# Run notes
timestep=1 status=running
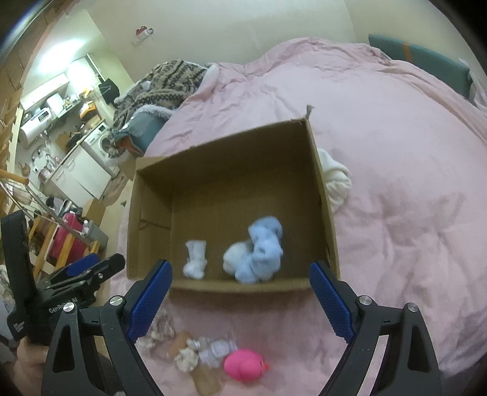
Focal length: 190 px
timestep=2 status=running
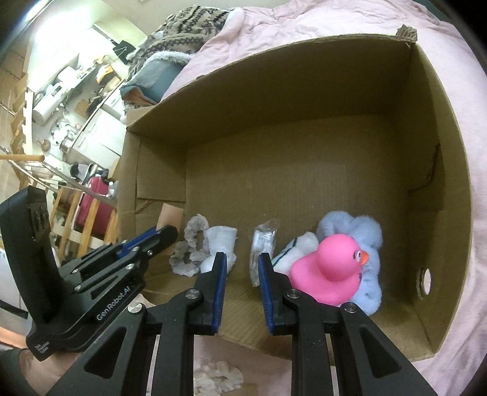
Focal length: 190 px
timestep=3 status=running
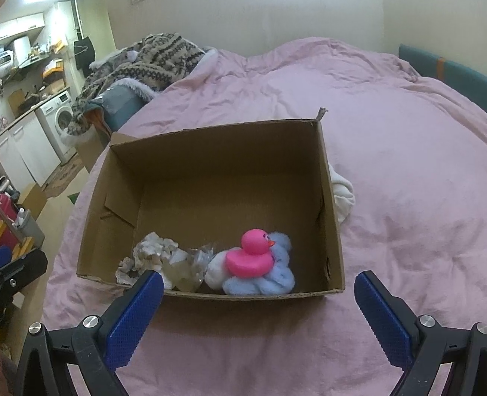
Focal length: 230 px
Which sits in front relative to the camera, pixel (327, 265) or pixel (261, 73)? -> pixel (327, 265)
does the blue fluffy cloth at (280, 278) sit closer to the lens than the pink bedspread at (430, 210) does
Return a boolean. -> True
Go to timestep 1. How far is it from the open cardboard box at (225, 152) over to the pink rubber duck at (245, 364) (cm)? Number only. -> 27.4
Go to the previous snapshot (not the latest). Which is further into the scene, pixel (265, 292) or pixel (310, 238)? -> pixel (310, 238)
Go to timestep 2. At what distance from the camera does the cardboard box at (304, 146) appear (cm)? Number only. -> 17.5
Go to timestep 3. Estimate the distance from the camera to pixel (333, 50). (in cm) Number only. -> 113.6
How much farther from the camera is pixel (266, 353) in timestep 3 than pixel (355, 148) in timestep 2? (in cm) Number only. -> 4.8
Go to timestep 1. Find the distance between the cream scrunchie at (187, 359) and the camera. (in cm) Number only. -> 18.2
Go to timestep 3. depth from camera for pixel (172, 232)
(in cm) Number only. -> 32.0
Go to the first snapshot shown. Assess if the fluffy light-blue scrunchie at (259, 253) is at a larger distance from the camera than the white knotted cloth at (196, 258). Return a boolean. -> False
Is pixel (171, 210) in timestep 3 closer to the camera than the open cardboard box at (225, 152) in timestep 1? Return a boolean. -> False
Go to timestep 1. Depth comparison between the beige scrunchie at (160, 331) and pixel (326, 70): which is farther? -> pixel (326, 70)
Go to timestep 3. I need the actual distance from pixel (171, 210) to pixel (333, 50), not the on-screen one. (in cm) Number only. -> 139.1
